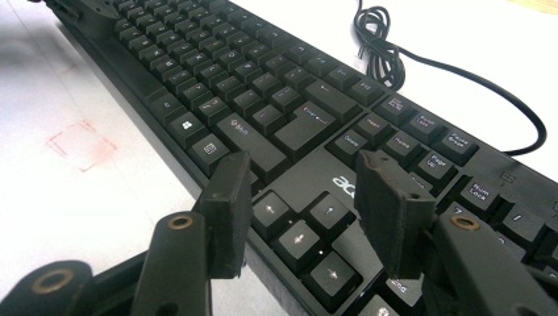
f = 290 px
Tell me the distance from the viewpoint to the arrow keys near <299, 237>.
122 mm.

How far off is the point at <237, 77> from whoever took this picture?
192 mm.

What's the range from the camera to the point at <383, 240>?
80 mm.

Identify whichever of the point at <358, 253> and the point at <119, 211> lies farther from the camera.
The point at <119, 211>.

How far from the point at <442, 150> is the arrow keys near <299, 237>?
90 mm.

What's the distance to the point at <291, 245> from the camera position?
120 mm.

